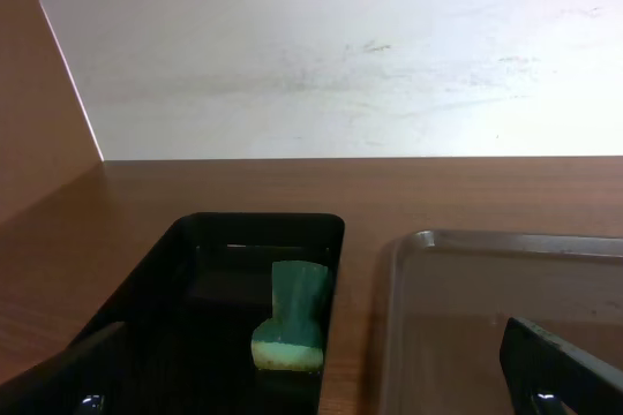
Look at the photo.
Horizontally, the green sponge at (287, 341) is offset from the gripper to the left.
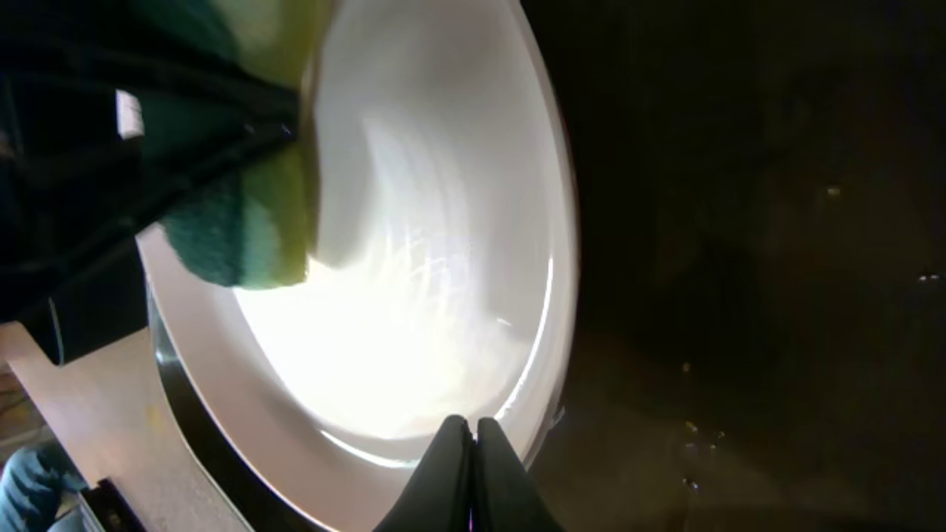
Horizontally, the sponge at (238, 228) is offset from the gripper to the left.
